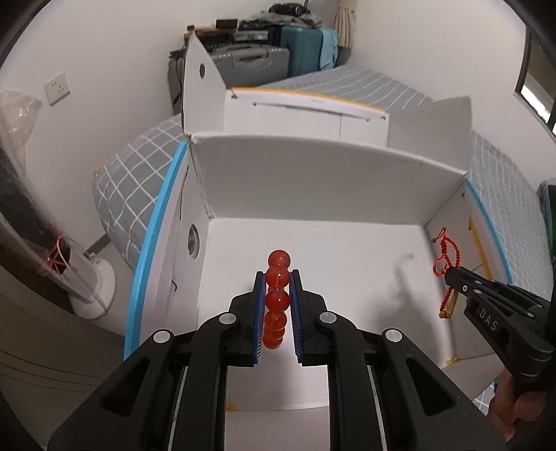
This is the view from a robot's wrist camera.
The real-world distance between point (220, 108) and point (213, 91) is approximately 6.8 cm.
Point (301, 359) and point (104, 253) are 110.8 cm apart.
As far as I can tell, point (220, 108) is 31.3 cm from the camera.
From where the picture was taken, point (104, 253) is about 78.3 cm away.
Of the pair point (213, 91) and point (301, 359), the one farther out is point (213, 91).
Between point (301, 379) and point (154, 212), the one that lies farther from the camera is point (301, 379).
A straight line from point (295, 59) to point (301, 379) would be 104.4 cm long.
